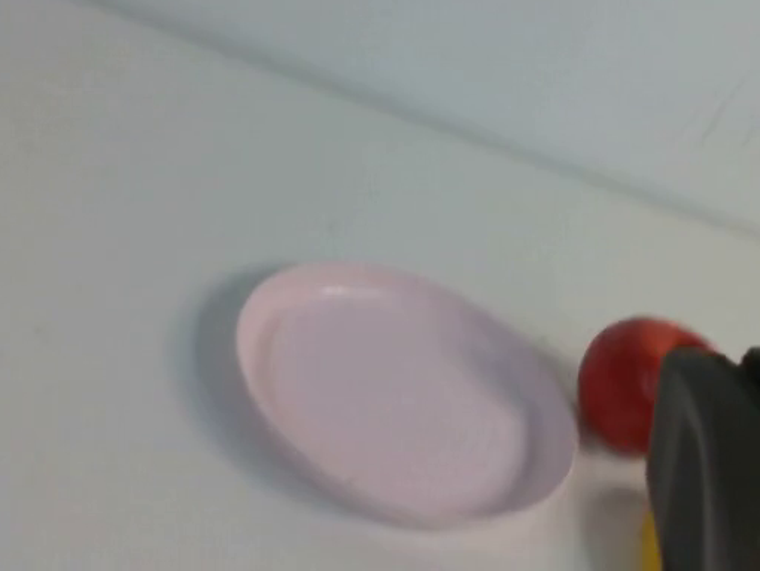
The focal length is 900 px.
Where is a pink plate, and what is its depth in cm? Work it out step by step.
Position in the image: (400, 394)
Endpoints: (243, 305), (555, 489)
Size in pixels = √((555 − 243)² + (489 − 305)²) = 362 px
Physical size ≈ 18.5 cm
Distance from the camera = focal length × physical size ÷ size in pixels = 900 × 18.5 ÷ 362 = 46.0 cm
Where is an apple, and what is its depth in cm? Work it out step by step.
Position in the image: (629, 380)
Endpoints: (591, 438), (670, 320)
Size in pixels = √((670 − 591)² + (438 − 320)²) = 142 px
Physical size ≈ 8.2 cm
Distance from the camera = focal length × physical size ÷ size in pixels = 900 × 8.2 ÷ 142 = 52.0 cm
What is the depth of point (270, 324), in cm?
48.7
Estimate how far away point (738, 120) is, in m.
0.818
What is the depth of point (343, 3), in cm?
73.4
